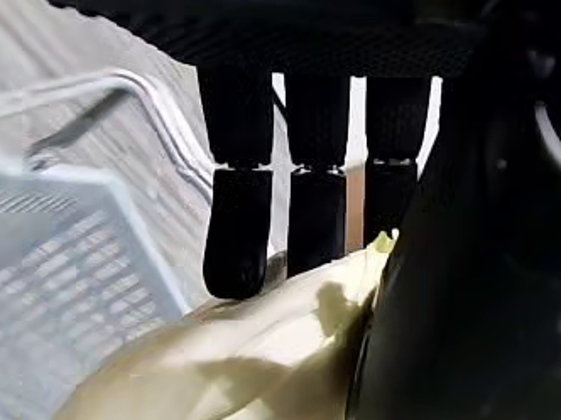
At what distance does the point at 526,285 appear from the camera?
54 mm

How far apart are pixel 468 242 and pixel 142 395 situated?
7.4cm

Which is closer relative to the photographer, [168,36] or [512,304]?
[512,304]

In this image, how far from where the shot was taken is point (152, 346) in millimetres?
112

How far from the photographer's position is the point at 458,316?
62 millimetres

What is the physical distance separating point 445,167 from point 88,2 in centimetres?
4.9

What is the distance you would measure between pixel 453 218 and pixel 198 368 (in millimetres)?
63

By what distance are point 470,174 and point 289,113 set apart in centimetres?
9.9

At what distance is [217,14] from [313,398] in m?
0.07

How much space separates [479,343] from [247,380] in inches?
1.96

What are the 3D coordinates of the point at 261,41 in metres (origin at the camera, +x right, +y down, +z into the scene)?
(-0.003, -0.025, 0.079)

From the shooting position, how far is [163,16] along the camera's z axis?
7.1cm

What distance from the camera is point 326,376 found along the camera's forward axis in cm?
9.7

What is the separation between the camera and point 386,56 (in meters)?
0.08

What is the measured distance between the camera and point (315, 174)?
6.17 inches

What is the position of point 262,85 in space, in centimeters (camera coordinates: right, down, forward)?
(-0.4, -3.1, 13.2)

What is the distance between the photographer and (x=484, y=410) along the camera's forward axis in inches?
2.76

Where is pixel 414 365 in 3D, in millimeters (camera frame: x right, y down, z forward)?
(19, 22, 73)

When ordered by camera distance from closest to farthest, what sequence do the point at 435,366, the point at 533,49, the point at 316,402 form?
the point at 533,49, the point at 435,366, the point at 316,402

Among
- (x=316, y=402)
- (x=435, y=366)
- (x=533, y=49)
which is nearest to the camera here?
(x=533, y=49)

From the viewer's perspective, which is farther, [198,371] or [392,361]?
[198,371]

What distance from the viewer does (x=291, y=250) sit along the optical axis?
158 millimetres
